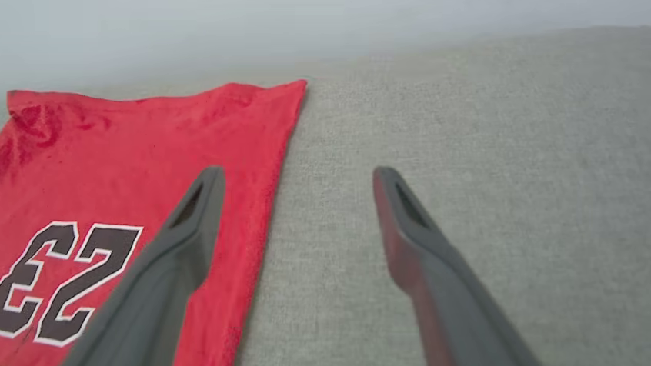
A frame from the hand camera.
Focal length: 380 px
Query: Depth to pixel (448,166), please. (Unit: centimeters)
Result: 25.1 cm
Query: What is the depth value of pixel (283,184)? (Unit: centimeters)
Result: 26.0 cm
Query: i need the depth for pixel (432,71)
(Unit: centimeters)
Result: 31.4 cm
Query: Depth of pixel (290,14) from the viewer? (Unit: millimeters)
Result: 484 mm
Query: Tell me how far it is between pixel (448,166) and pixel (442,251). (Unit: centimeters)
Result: 17.9 cm
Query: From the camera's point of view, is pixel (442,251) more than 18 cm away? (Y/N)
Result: N
